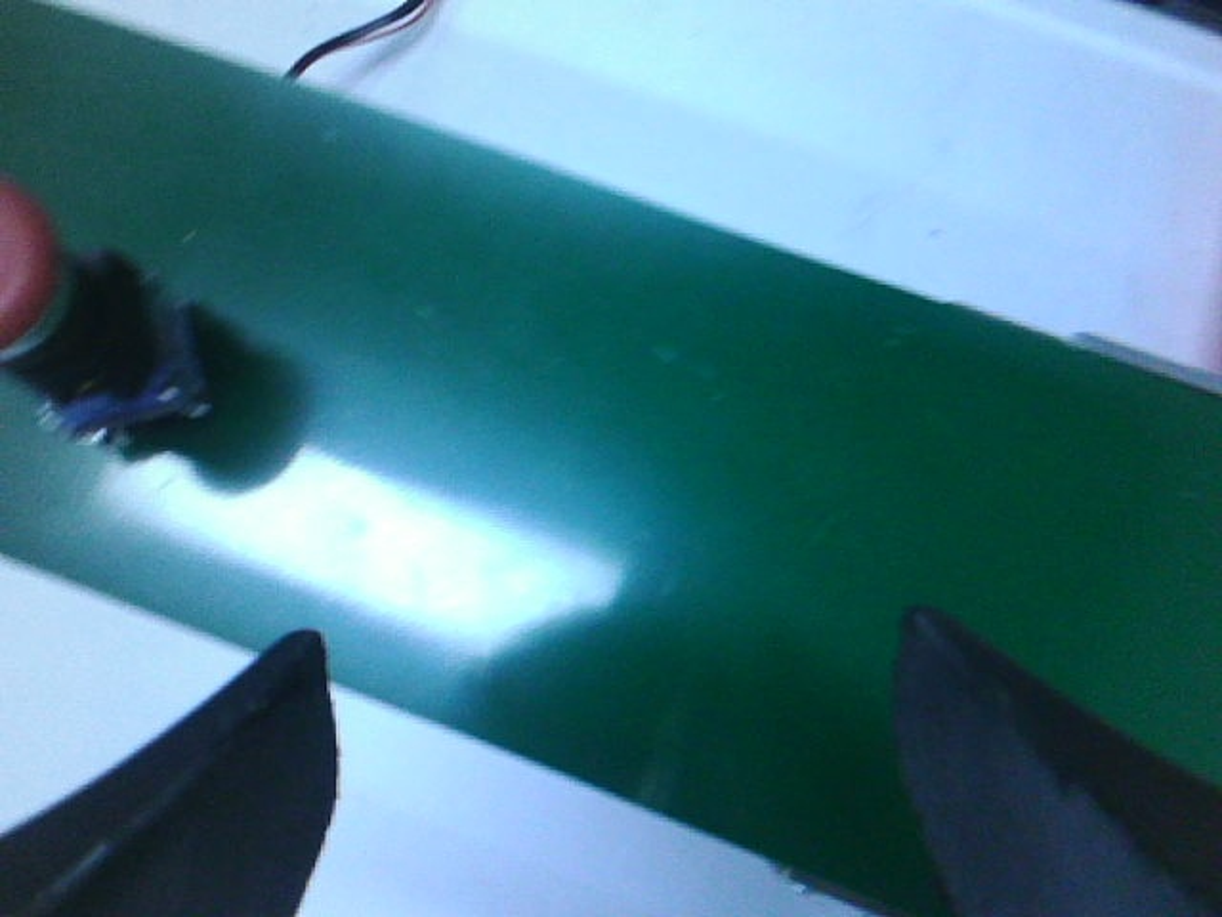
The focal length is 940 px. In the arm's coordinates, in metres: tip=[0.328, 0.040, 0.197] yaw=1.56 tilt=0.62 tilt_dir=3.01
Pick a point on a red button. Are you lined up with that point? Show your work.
Red button: at (27, 234)
Spot straight below the gripper: (587, 692)
Gap right in the image ≈ -0.106 m
Gap up in the image ≈ 0.084 m
Image right, in the arm's axes = (cos(yaw), sin(yaw)) = (cos(1.56), sin(1.56)) = (0.011, 1.000)
Image up, in the arm's axes = (-sin(yaw), cos(yaw)) = (-1.000, 0.011)
Move = gap right × image right + gap up × image up = -0.106 × (0.011, 1.000) + 0.084 × (-1.000, 0.011) = (-0.085, -0.105) m
Goal = tip + move = (0.328, 0.040) + (-0.085, -0.105) = (0.243, -0.065) m
Distance to move = √((-0.085)² + (-0.105)²) = 0.135 m
Lined up (within 0.02 m)? 0.135 ≥ 0.02, so no
